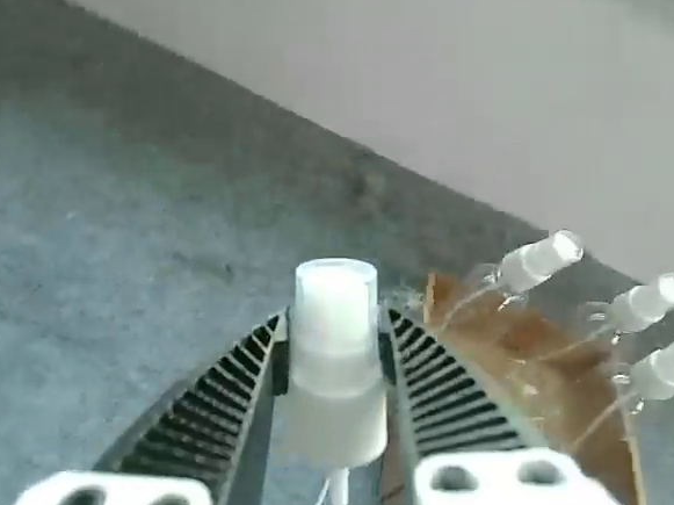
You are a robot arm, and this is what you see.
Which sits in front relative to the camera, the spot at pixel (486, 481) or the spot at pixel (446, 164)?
The spot at pixel (486, 481)
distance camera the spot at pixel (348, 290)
12.4 cm
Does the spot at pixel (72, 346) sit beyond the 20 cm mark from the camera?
Yes
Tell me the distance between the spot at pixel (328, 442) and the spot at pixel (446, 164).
39.7 cm
